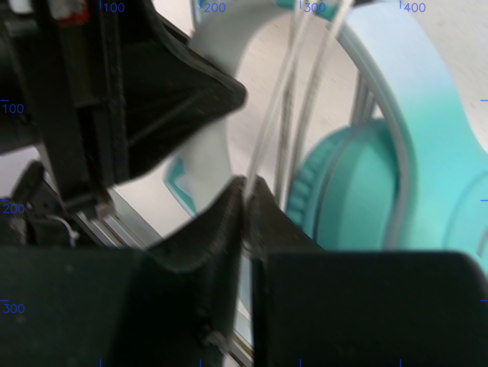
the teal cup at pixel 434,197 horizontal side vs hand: right
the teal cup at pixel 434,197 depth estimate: 9.3 cm
